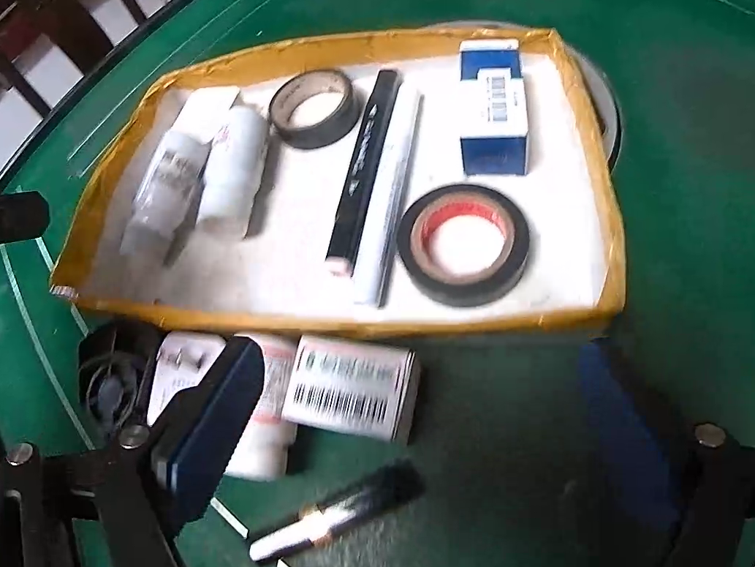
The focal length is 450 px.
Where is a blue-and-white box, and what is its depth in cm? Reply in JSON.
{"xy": [495, 122], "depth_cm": 21.1}
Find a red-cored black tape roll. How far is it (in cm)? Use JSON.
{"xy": [450, 202], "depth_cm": 21.3}
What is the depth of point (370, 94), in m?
0.267
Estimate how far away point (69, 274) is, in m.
0.197
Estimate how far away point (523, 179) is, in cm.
23.0
